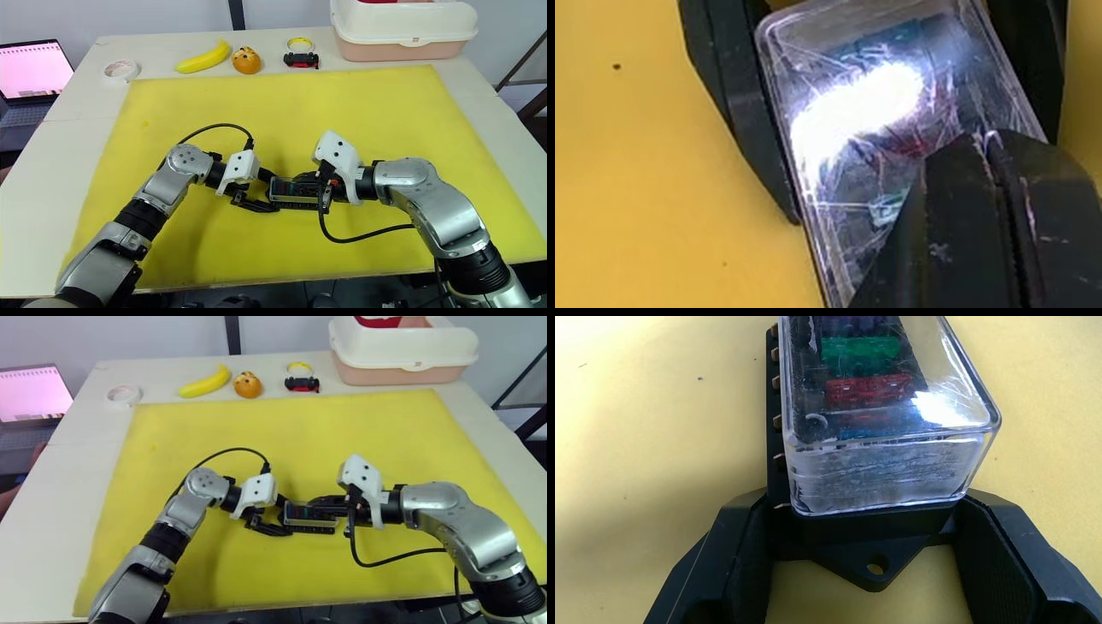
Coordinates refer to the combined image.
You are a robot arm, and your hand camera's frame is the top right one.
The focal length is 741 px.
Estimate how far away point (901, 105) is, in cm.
11.9
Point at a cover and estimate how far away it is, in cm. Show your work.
Location: (869, 97)
Edge pixels: (794, 174), (1024, 96)
Apparent size = √((1024 − 794)² + (174 − 96)²) = 243 px
Physical size ≈ 4.0 cm
Depth = focal length × physical size ÷ apparent size = 741 × 4.0 ÷ 243 = 12.2 cm
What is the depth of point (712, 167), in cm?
14.9
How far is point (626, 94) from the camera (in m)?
0.160
